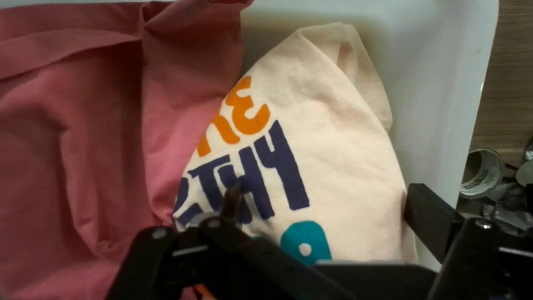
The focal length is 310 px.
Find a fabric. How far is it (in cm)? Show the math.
Location: (295, 141)
Edge pixels: (184, 172), (389, 139)
Apparent size = sqrt((389 - 184)^2 + (172 - 139)^2) = 208 px
Real size ≈ 11.7 cm
Depth = focal length * real size / apparent size = 310 * 11.7 / 208 = 17.4 cm
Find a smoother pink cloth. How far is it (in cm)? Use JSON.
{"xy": [119, 71], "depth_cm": 20.7}
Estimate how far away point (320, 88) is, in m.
0.173
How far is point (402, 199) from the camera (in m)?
0.160
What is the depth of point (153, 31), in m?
0.202
